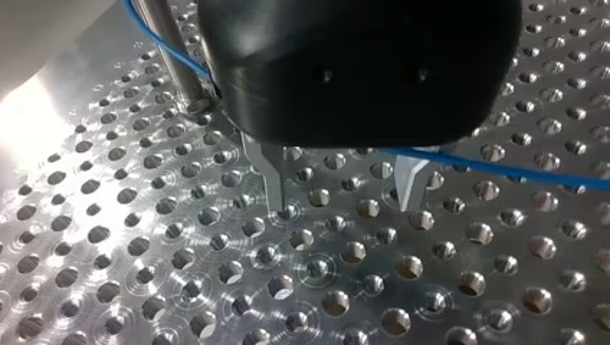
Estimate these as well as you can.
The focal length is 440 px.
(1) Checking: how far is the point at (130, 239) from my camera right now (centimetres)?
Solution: around 17.4 centimetres
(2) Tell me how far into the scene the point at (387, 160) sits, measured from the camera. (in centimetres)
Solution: around 18.2 centimetres
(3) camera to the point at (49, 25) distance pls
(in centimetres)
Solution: around 29.3 centimetres
